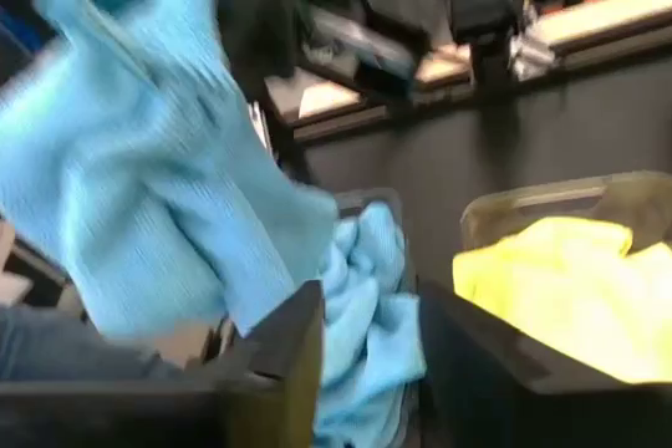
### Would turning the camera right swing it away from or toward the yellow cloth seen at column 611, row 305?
toward

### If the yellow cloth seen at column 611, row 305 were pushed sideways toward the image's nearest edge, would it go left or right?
right

